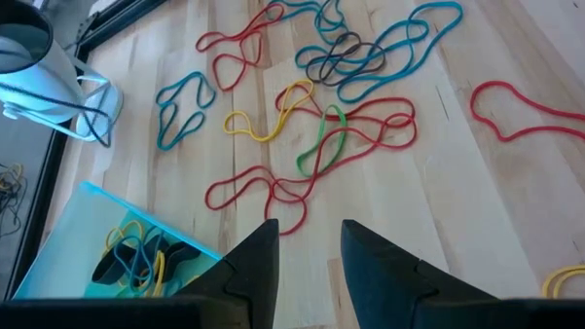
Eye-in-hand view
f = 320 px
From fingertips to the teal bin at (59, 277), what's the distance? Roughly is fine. 15 in
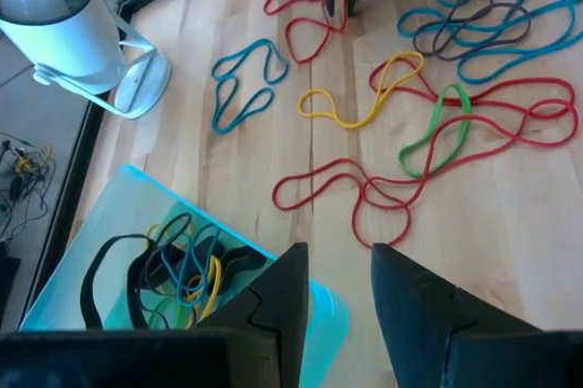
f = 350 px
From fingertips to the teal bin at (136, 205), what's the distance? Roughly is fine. 12 in
